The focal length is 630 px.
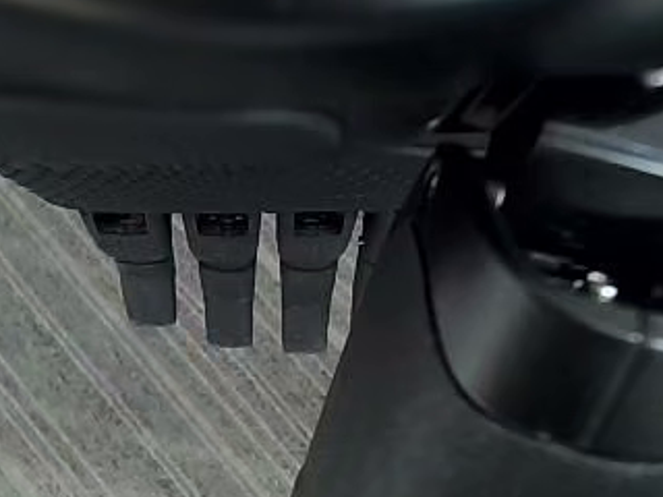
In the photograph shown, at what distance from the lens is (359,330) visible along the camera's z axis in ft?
0.260

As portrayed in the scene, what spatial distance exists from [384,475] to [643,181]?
41 mm

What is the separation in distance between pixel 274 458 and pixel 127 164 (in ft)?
1.552

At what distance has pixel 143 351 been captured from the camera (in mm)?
527

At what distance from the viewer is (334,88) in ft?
0.194

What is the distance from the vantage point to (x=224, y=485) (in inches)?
19.60

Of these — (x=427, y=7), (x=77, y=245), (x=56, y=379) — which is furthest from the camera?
(x=77, y=245)

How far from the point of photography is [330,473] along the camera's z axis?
7.9 cm

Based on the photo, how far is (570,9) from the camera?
0.054m

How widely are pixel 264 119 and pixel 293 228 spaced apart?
0.170ft

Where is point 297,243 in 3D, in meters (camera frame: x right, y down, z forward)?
(-0.007, -0.001, 0.122)

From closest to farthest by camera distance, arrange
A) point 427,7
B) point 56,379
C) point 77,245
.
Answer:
point 427,7 < point 56,379 < point 77,245

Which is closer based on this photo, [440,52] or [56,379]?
[440,52]

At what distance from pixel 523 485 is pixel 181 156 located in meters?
0.051

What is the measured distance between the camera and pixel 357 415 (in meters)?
0.077

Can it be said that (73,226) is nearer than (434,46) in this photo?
No

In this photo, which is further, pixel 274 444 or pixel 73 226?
pixel 73 226

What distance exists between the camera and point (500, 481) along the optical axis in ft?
0.220

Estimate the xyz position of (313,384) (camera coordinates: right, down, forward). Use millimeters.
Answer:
(-15, 117, 534)

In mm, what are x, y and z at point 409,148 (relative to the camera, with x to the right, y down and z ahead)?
(8, -11, 70)

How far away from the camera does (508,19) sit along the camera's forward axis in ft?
0.178

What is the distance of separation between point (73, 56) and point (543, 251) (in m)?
0.048

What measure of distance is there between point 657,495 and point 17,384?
537mm
